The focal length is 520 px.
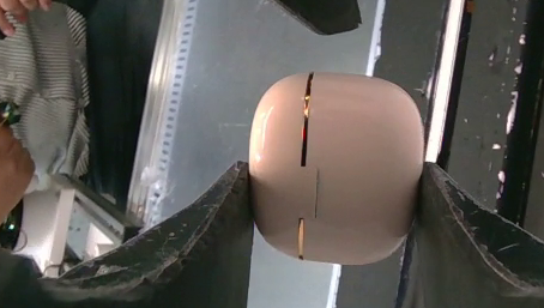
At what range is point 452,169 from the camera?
0.313m

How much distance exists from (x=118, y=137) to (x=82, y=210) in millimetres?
132

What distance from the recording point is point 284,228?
0.428 ft

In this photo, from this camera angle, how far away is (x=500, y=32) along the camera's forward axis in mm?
292

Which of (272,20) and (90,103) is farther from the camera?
(90,103)

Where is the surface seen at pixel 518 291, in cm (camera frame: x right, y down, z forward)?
(2.9, 1.7, 6.0)

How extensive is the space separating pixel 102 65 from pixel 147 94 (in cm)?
26.8

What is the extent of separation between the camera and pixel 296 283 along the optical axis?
430 millimetres

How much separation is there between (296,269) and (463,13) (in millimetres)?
240

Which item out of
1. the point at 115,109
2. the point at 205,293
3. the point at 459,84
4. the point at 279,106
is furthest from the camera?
the point at 115,109

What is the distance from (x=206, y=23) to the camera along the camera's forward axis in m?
0.630

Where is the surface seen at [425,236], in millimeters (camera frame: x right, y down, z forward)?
(36, 19, 119)

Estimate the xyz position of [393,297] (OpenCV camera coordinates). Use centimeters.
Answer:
(8.1, 9.4, 34.0)

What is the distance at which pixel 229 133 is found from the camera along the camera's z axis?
55.2 cm

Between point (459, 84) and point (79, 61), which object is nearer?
point (459, 84)

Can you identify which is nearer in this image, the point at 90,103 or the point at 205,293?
the point at 205,293

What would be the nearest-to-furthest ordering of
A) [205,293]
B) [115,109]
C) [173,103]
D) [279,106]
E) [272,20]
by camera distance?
[205,293] → [279,106] → [272,20] → [173,103] → [115,109]

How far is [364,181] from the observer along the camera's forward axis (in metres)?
0.123

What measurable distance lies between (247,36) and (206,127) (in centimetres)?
11.7

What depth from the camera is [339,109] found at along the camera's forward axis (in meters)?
0.119

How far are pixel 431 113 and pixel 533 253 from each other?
0.859 ft

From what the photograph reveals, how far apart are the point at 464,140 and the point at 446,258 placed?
0.230 m

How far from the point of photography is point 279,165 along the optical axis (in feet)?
0.410
